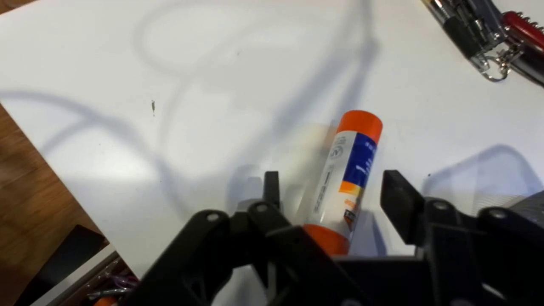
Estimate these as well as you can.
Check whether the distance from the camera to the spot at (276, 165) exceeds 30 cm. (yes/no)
No.
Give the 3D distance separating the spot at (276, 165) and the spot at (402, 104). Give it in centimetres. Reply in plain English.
About 11.3 cm apart.
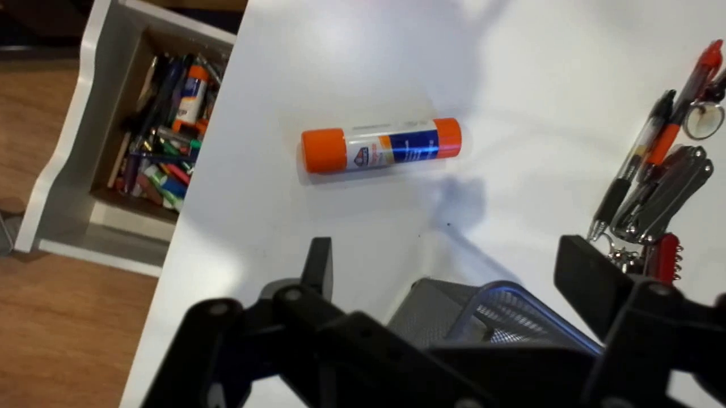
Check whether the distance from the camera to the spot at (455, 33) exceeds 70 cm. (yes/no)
No.
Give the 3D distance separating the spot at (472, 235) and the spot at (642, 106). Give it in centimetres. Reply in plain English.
About 18.1 cm apart.
